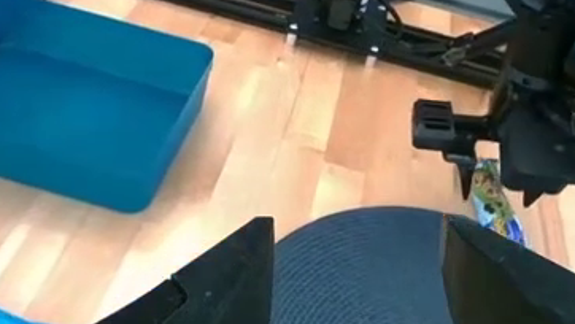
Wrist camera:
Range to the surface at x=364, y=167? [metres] about 0.542 m
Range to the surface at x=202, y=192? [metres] about 0.484 m
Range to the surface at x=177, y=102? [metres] about 0.556 m
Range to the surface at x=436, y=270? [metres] about 0.465 m
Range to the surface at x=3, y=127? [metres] about 0.493 m
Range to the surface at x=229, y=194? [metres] about 0.488 m
